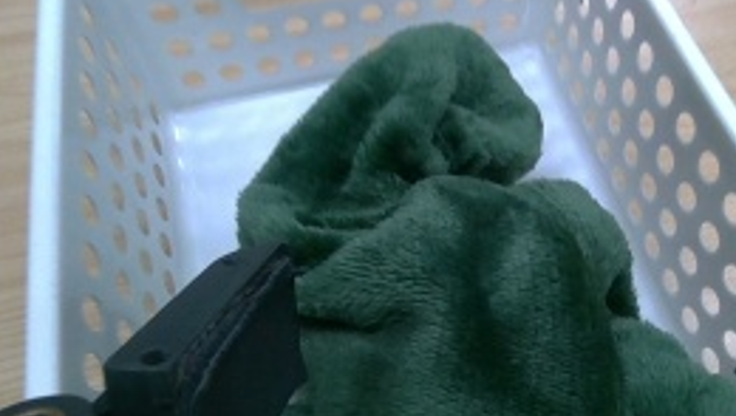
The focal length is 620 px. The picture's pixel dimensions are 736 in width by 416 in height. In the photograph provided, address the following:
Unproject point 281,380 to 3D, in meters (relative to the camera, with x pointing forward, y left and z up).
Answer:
(0.092, 0.012, -0.025)

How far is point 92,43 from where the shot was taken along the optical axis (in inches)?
7.77

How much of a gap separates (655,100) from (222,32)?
0.150 m

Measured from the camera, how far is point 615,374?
0.112 meters

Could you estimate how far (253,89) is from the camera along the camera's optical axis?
0.253 meters

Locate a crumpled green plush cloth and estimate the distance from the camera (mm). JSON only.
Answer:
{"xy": [482, 369], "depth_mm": 110}

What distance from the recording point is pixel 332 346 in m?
0.130

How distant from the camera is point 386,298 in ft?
0.391

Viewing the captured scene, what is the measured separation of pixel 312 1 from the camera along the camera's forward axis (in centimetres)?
22.7

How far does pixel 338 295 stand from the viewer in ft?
0.406

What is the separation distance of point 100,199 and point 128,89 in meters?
0.060

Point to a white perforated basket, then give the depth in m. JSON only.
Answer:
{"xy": [100, 185], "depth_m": 0.174}

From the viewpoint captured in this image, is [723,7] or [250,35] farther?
[723,7]

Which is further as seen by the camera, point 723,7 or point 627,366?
point 723,7

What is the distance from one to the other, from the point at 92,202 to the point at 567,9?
0.171 metres

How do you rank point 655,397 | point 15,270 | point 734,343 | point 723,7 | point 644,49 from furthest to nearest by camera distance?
point 723,7
point 15,270
point 644,49
point 734,343
point 655,397

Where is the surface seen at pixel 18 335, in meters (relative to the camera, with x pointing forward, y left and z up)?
(0.215, 0.112, -0.042)

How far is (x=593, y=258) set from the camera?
0.129 m

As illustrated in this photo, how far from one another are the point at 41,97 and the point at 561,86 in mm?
175
